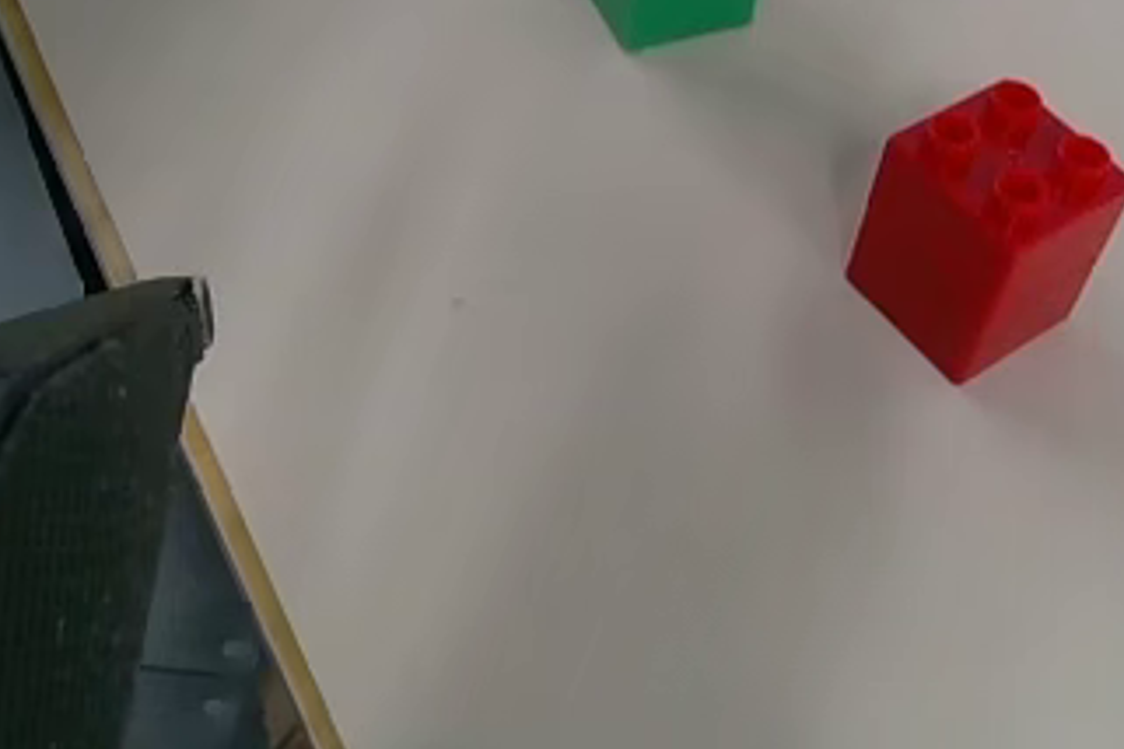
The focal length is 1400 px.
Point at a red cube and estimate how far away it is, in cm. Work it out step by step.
Position in the image: (992, 222)
Opposite edges: (887, 320), (1078, 129)
Size in the image = sqrt((1078 - 887)^2 + (320 - 129)^2) = 270 px
Actual size ≈ 4.7 cm
Depth = focal length * actual size / size in the image = 1400 * 4.7 / 270 = 24.4 cm
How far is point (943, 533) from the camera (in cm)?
22.2
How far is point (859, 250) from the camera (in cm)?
25.3
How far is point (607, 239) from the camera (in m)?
0.26
